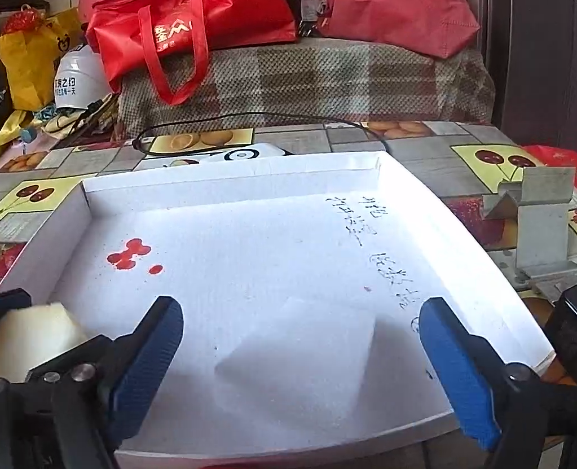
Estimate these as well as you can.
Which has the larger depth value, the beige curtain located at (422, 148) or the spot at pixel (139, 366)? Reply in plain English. This image doesn't seem to have a beige curtain in it.
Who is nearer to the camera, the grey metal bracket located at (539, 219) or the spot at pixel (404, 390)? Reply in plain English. Should be the spot at pixel (404, 390).
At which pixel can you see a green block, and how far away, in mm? I can't see the green block here.
